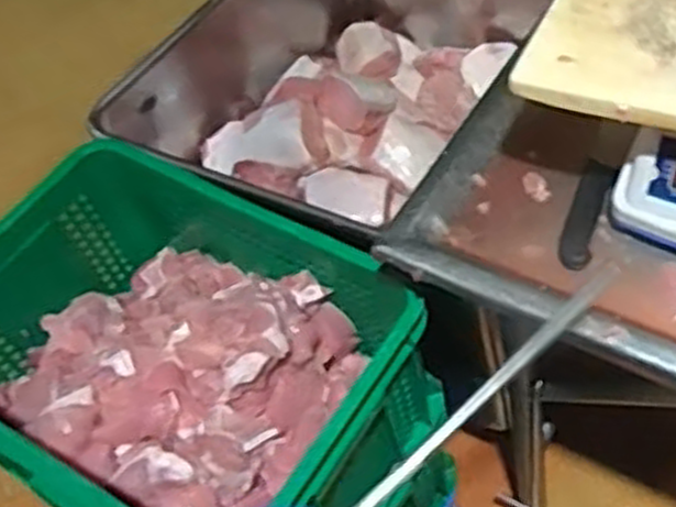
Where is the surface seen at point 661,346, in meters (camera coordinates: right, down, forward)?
(0.287, 0.084, 0.738)

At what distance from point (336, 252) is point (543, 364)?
0.285 meters

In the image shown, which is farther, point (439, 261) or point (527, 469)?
point (527, 469)

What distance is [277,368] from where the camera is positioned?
3.411ft

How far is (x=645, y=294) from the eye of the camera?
2.574 feet

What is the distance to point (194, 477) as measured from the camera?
1.003 meters

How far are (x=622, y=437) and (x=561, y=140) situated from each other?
2.462 feet

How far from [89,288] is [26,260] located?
12.4 centimetres

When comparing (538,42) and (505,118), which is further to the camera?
(505,118)

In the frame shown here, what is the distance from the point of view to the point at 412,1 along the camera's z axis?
1.825 meters

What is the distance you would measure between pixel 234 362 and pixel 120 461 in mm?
163

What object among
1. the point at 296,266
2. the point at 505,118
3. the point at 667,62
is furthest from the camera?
the point at 296,266

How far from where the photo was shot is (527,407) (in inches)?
42.08

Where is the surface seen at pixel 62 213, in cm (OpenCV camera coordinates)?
(-34.2, -5.5, 116.6)

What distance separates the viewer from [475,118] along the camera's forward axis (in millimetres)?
948

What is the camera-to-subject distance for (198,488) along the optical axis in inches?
39.67

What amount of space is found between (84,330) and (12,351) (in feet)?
0.283

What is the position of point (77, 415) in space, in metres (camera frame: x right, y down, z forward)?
(-0.282, 0.176, 1.044)

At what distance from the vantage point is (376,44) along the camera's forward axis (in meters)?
1.670

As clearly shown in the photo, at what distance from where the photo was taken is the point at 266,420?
102.3cm

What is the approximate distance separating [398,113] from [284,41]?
376 mm

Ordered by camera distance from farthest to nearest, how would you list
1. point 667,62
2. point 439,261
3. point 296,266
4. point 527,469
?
point 527,469
point 296,266
point 439,261
point 667,62

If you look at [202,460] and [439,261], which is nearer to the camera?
[439,261]
